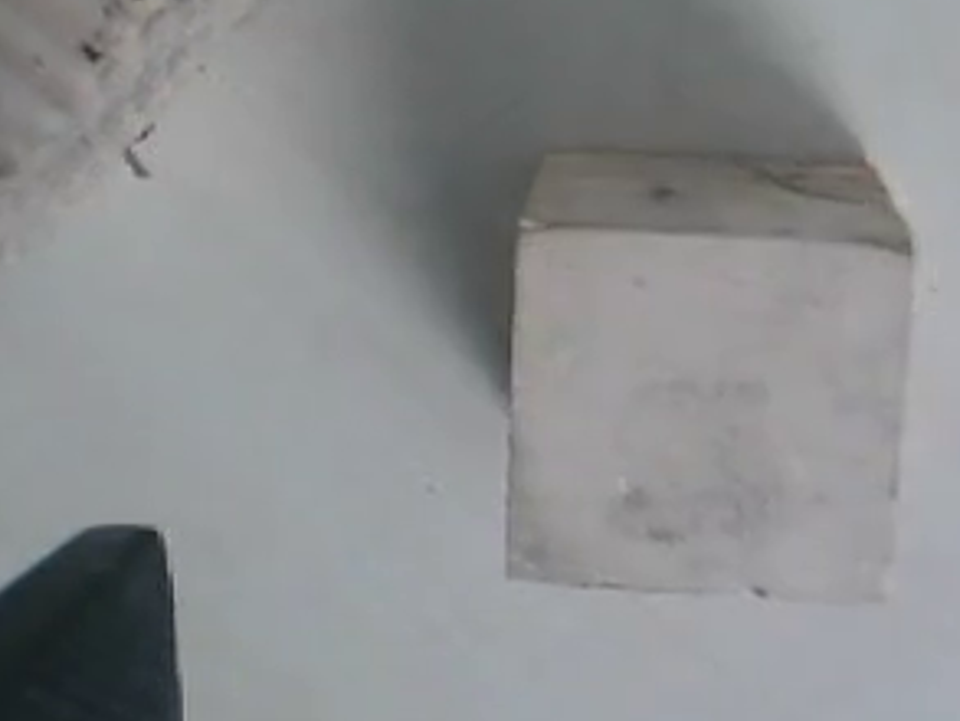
**Question:** Give your best guess for how wide the smallest cube is. [millimetres] A rough figure will do. Answer in JSON.
**Answer:** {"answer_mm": 38}

